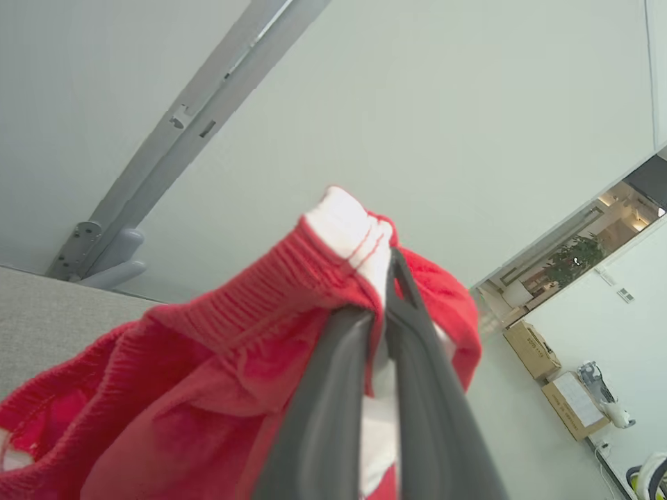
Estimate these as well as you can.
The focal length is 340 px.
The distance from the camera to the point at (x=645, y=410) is 2300 millimetres.
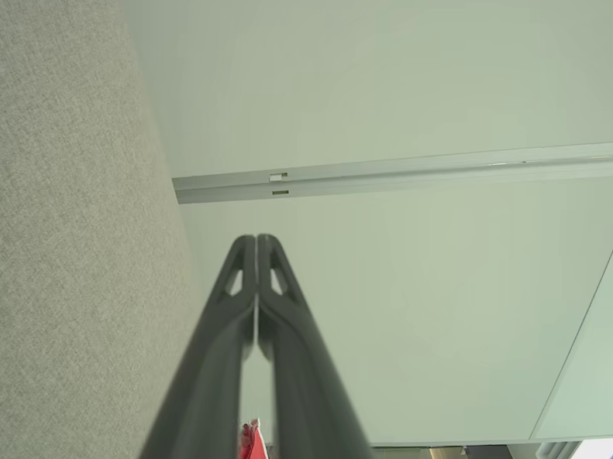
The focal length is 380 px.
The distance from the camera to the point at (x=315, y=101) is 647 millimetres.
